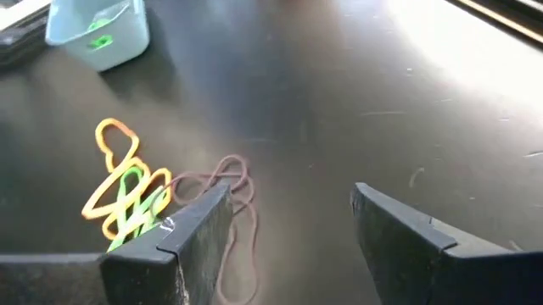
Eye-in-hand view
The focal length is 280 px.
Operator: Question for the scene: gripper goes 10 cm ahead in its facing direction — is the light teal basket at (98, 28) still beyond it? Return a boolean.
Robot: True
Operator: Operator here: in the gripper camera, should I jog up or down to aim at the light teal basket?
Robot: Shift up, then it points at the light teal basket.
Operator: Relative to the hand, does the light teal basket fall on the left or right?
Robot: Left for the light teal basket.
